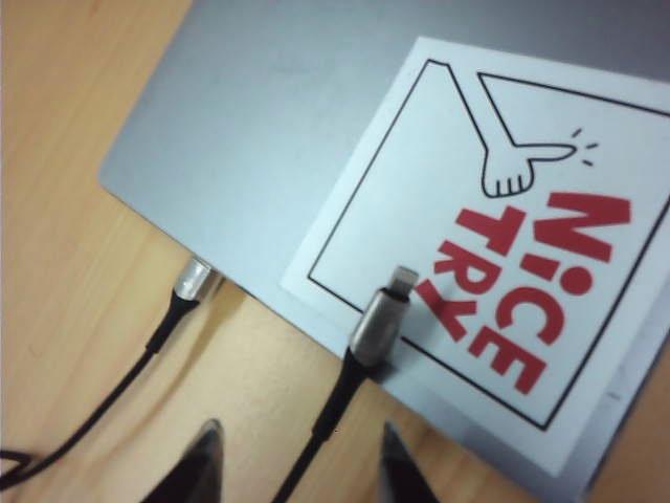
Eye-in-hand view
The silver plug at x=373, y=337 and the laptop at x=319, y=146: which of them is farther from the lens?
The laptop is further.
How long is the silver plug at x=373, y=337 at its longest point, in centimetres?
close to 2.7 cm
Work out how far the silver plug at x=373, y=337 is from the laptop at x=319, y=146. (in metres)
Approximately 0.072 m.
